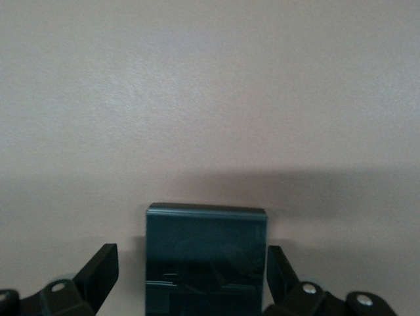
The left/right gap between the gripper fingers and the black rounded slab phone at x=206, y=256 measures 0.008 m to the right.
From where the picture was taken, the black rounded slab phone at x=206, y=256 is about 0.155 m away.
